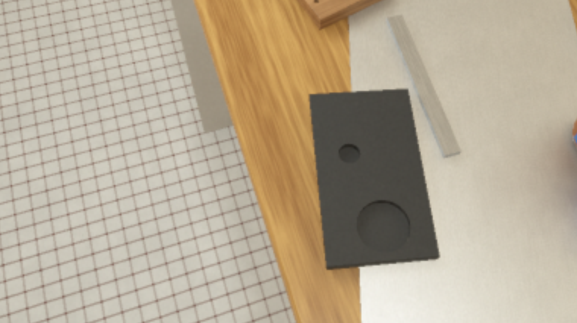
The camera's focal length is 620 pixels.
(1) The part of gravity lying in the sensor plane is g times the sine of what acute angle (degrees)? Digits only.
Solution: 24
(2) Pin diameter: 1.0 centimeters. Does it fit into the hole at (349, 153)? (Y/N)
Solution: Y.
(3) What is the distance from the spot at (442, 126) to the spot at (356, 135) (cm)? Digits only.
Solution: 7.4
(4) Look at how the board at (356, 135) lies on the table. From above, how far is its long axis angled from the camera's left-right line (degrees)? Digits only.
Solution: 86
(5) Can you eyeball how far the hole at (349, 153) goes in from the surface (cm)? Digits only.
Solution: 0.6
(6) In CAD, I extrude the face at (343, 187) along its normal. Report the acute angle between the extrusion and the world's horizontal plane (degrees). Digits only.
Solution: 90
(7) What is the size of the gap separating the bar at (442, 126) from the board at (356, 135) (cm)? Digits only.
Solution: 0.8
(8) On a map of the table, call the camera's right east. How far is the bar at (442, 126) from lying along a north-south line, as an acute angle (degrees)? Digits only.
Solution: 15
